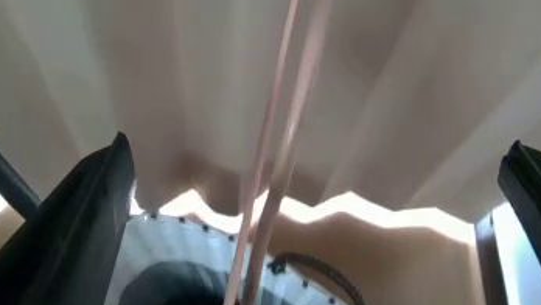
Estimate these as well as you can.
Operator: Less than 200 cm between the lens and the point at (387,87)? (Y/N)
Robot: Y
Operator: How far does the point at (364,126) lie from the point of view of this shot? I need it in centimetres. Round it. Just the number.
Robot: 86
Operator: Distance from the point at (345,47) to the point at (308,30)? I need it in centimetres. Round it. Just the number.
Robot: 8
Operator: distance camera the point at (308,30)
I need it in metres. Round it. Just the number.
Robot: 0.61
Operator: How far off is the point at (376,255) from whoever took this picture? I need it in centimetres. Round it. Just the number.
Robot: 111
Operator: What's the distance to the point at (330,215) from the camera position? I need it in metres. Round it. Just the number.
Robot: 1.12
